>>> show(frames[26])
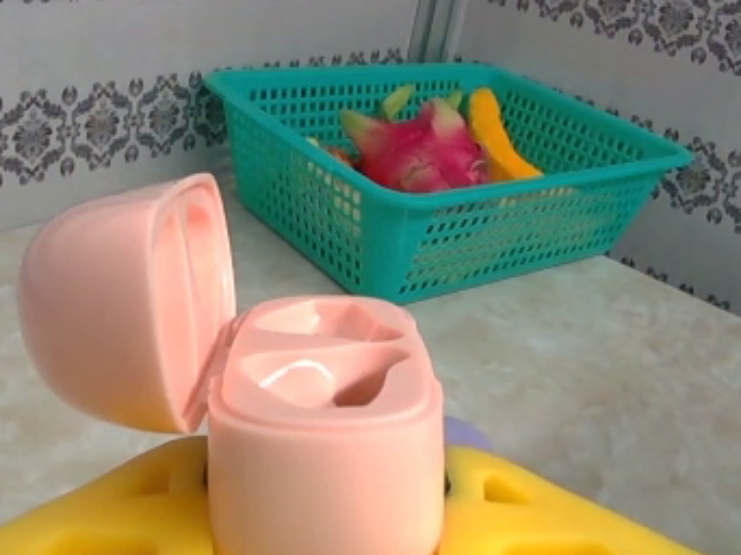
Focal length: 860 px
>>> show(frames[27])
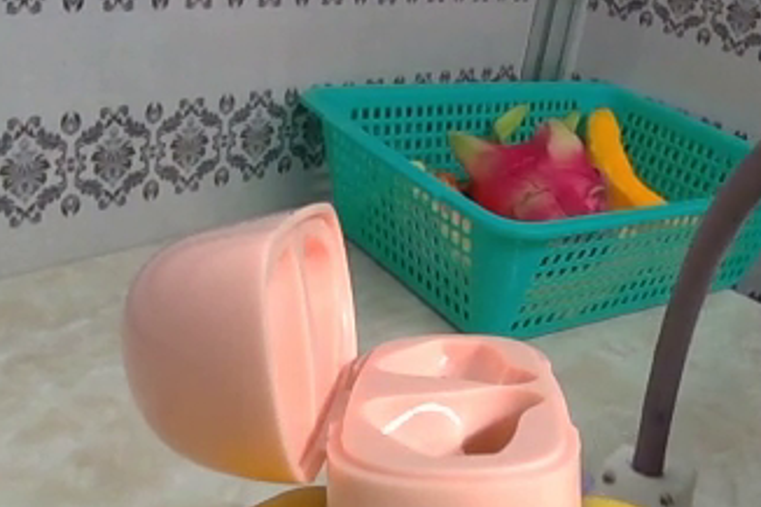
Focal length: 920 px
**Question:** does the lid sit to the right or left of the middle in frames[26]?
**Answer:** left

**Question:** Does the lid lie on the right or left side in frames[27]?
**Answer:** left

